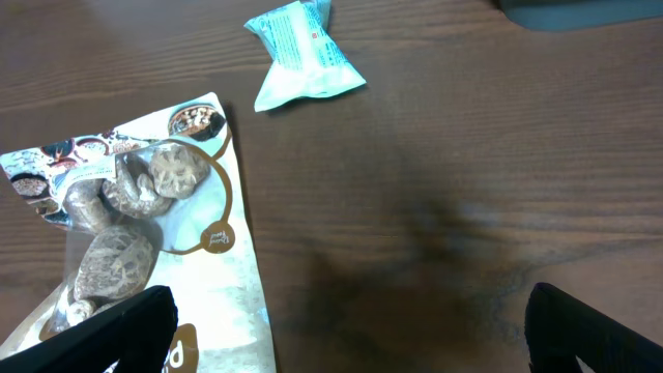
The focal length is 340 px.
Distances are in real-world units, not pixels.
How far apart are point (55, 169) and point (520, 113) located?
335 mm

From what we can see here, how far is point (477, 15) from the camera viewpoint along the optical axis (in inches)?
11.37

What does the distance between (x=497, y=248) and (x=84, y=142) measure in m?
0.295

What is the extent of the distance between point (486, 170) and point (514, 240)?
4.9cm

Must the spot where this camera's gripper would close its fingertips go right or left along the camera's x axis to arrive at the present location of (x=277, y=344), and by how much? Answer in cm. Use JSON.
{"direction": "left", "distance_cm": 3.3}

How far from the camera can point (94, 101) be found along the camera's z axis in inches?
13.68

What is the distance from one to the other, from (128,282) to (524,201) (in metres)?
0.248

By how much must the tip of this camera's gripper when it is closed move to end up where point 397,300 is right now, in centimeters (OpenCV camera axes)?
(3.7, 3.2, 9.9)

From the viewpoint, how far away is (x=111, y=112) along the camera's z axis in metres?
0.332

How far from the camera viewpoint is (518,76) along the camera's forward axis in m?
0.249

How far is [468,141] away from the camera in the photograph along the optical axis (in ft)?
0.762

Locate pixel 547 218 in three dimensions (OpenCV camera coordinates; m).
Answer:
(0.126, 0.018, 0.197)

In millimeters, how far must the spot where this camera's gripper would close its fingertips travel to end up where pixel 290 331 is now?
118

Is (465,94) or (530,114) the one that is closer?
(530,114)

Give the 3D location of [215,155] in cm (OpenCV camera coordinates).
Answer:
(-9.1, -2.4, 25.8)

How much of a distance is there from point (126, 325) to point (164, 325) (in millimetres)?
15

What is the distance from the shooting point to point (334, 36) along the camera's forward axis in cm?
31.5

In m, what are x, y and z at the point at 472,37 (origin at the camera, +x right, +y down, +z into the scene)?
(0.115, -0.124, 0.277)

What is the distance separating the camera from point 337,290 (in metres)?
0.204

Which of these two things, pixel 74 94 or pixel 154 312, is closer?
pixel 154 312

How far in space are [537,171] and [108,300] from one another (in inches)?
10.85

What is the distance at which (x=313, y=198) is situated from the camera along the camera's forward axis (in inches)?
9.33

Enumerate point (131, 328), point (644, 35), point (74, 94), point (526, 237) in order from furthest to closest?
point (74, 94), point (644, 35), point (526, 237), point (131, 328)

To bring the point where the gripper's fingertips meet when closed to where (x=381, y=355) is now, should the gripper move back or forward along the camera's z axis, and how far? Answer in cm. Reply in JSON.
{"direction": "forward", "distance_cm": 8.7}

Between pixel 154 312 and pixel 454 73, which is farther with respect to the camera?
pixel 454 73

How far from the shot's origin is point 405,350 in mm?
181

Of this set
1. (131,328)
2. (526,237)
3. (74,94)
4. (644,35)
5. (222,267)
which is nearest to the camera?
(131,328)
